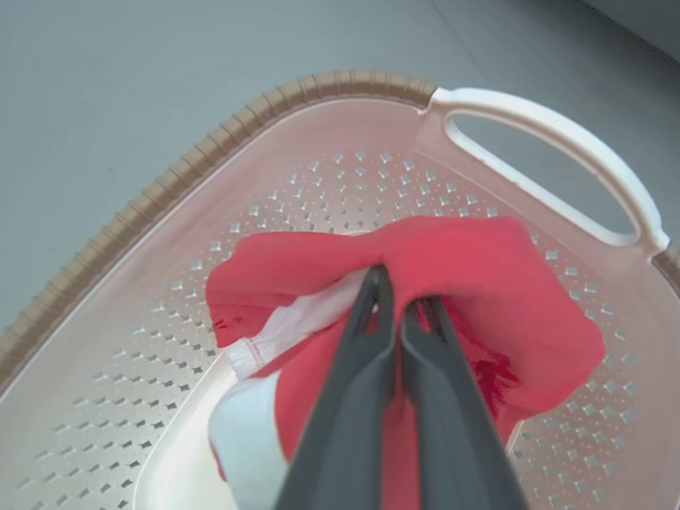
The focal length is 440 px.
please estimate depth for the spot at [539, 472]
Use millimetres.
approximately 211 millimetres
What depth does the camera see the spot at [580, 152] at (millimetres)?
approximately 162 millimetres
What's the z-distance of the spot at [206, 118] from the camera (millimetres)?
approximately 370 millimetres
